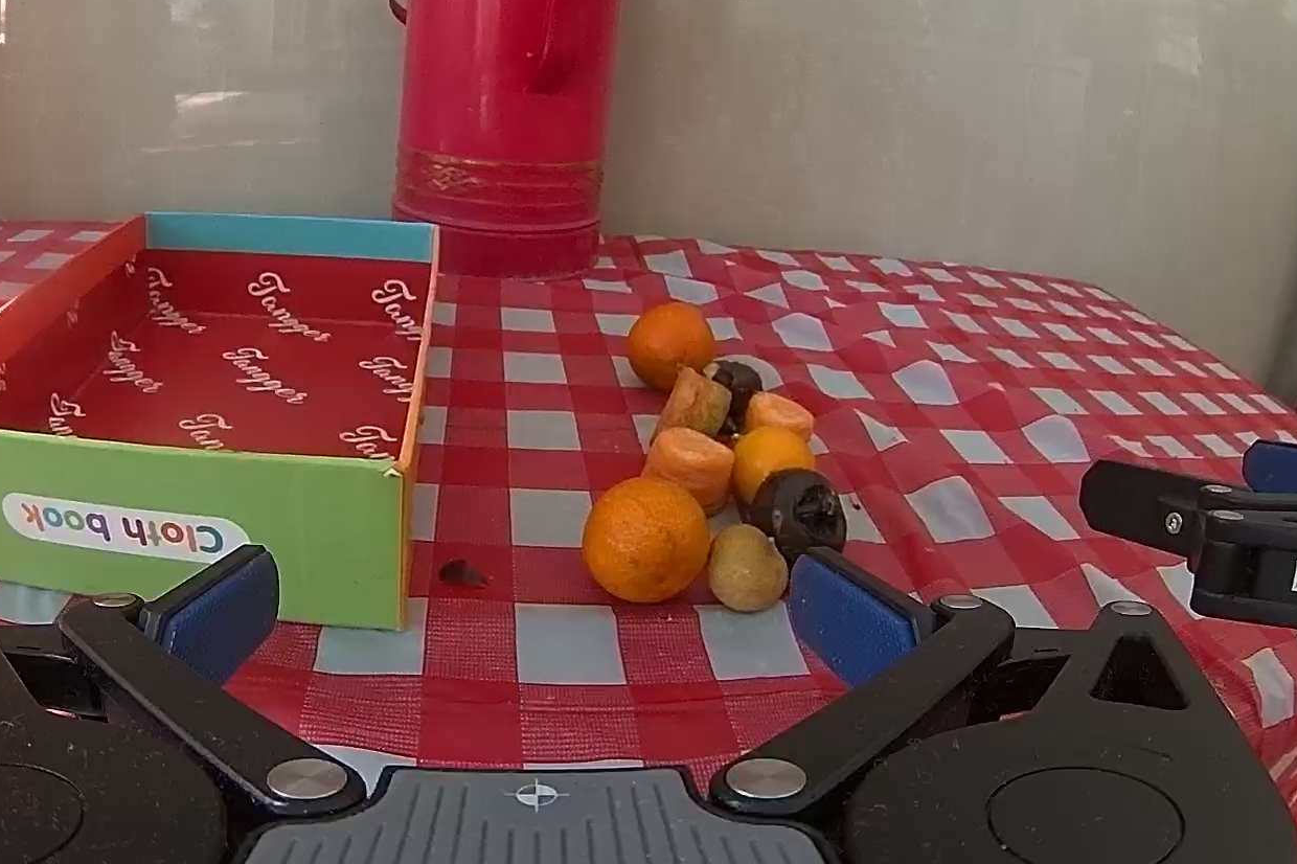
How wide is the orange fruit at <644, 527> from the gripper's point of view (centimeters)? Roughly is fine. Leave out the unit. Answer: 4
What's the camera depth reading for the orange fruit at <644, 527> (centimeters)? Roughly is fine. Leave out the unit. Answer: 22
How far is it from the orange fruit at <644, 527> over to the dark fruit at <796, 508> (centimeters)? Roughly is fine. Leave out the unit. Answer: 6
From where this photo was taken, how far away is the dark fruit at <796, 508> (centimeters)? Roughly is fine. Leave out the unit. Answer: 24
